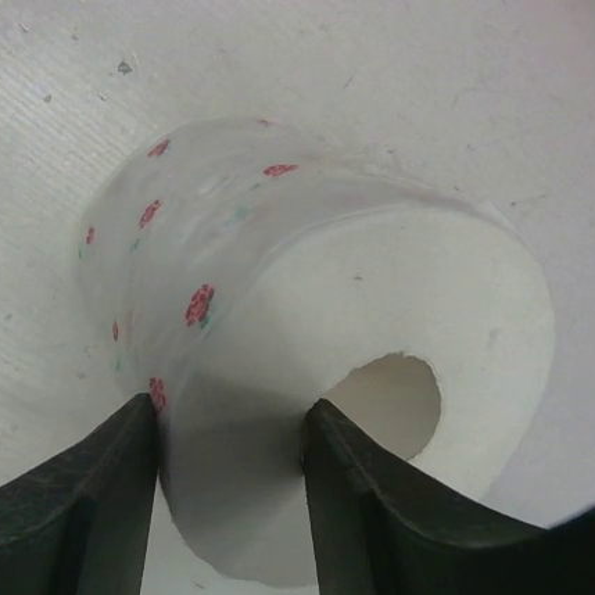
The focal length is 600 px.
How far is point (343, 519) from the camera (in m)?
0.09
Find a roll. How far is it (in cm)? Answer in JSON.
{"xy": [291, 280], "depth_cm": 13.0}
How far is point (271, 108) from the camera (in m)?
0.25
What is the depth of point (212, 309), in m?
0.13
